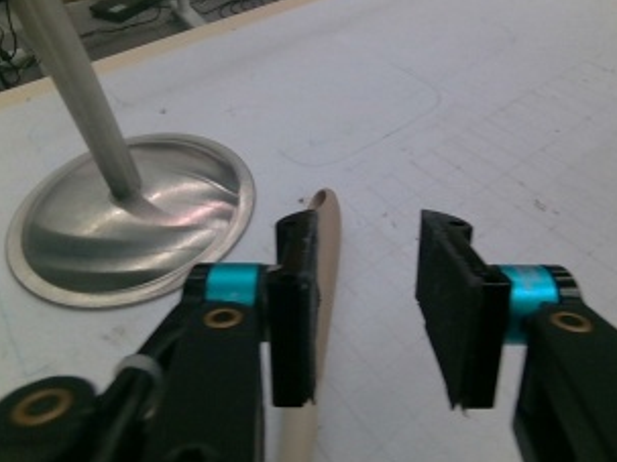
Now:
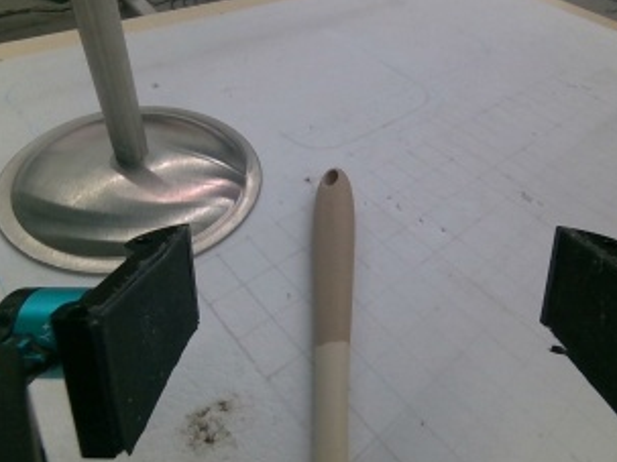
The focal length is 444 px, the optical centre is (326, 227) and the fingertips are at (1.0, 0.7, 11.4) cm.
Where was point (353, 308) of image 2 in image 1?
[330, 339]
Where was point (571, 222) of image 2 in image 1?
[589, 232]
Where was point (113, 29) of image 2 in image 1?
[84, 76]
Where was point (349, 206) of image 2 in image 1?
[335, 228]
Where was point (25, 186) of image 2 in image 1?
[33, 224]
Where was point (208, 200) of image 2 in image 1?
[208, 222]
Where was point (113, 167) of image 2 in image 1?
[109, 201]
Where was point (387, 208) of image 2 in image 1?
[382, 227]
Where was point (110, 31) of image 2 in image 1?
[82, 78]
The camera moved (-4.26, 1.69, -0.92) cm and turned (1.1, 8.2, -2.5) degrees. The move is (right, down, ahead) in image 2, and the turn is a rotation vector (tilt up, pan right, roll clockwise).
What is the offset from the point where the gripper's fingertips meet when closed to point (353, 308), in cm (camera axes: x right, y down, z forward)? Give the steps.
Same point in image 1: (330, 339)
Lens distortion: small
Corrected for the turn = (330, 339) rotated by (-1.1, -8.2, 2.5) degrees = (261, 348)
Disparity in x = 261 - 353 = -92 px
Pixels from centre = 261 - 326 = -65 px
Depth = (focal length × move right - pixels from centre × move ahead) / disparity = (444 × (-4.26) - (-65) × (-0.92)) / (-92) = (-1891.44 - 59.8) / (-92) = -1951.24 / (-92) = 21.2 cm
Right of the camera = (x - centre x) × depth / focal length = (353 - 326) × 21.2 / 444 = 1.3 cm
Down from the camera = (y - centre y) × depth / focal length = (308 - 227) × 21.2 / 444 = 3.9 cm
From the fingertips = (right, down, depth) - fingertips = (1.3, 3.9, 21.2) - (1.0, 0.7, 11.4) = (0.3, 3.2, 9.8) cm
If I closed now, would that point be between the fingertips? no
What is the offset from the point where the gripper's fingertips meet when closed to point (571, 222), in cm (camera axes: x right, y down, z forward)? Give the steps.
Same point in image 1: (589, 232)
Lens distortion: small
Corrected for the turn = (589, 232) rotated by (-1.1, -8.2, 2.5) degrees = (509, 249)
Disparity in x = 509 - 571 = -62 px
Pixels from centre = 509 - 326 = 183 px
Depth = (focal length × move right - pixels from centre × move ahead) / disparity = (444 × (-4.26) - 183 × (-0.92)) / (-62) = (-1891.44 - (-168.36)) / (-62) = -1723.08 / (-62) = 27.8 cm
Right of the camera = (x - centre x) × depth / focal length = (571 - 326) × 27.8 / 444 = 15.3 cm
Down from the camera = (y - centre y) × depth / focal length = (222 - 227) × 27.8 / 444 = -0.3 cm
From the fingertips = (right, down, depth) - fingertips = (15.3, -0.3, 27.8) - (1.0, 0.7, 11.4) = (14.3, -1.0, 16.4) cm
If I closed now, would that point be between the fingertips? no
